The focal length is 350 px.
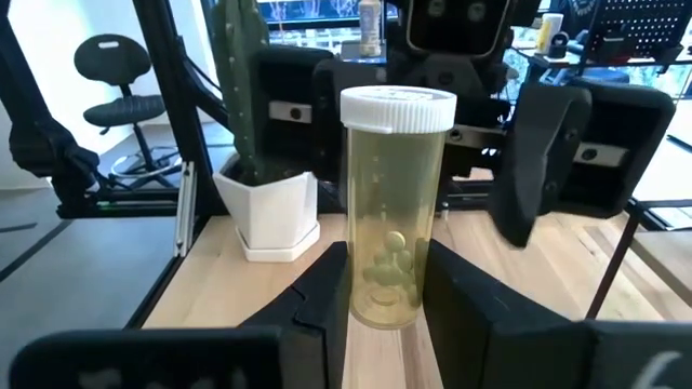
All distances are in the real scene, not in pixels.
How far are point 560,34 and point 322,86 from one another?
8.081ft

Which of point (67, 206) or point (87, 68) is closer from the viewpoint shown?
point (67, 206)

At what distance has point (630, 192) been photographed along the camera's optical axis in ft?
0.480

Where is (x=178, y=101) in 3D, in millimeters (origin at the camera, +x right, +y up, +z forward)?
(-262, 141, 524)

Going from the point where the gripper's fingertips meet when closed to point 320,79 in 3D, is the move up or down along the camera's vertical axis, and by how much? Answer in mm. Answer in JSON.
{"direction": "up", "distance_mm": 72}

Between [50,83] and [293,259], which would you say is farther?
[50,83]

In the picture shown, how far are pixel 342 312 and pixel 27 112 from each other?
26.60 inches

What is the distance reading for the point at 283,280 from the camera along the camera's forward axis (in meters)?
0.489

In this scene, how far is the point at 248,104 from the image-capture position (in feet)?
1.335

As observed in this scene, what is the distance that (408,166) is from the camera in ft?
0.277

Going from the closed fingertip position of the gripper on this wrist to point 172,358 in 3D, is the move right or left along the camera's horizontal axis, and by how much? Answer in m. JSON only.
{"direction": "left", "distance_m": 0.029}

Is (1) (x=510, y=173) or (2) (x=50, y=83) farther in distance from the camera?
(2) (x=50, y=83)

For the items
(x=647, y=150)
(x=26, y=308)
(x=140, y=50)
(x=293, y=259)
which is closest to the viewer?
(x=647, y=150)

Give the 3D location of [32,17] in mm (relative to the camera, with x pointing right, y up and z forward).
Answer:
(-2110, 1167, 2288)

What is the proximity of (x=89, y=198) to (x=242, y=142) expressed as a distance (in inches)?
16.00

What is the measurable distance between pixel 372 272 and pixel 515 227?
5.1 cm

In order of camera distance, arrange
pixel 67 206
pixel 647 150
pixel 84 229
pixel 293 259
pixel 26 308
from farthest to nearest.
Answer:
pixel 84 229
pixel 26 308
pixel 67 206
pixel 293 259
pixel 647 150

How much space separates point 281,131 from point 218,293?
36.2 cm

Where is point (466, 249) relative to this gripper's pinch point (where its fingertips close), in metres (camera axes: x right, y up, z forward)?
(0.164, -0.065, 0.423)

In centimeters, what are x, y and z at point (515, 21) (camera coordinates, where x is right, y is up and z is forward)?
(8.2, 8.7, 17.4)

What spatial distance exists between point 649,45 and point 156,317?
2.558m

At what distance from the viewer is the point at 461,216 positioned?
60.5 cm

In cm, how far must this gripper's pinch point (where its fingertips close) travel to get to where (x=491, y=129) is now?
8.9

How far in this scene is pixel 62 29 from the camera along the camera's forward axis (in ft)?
8.093

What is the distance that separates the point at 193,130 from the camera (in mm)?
549

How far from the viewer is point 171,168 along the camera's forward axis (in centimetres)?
237.9

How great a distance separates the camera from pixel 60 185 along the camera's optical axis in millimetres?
602
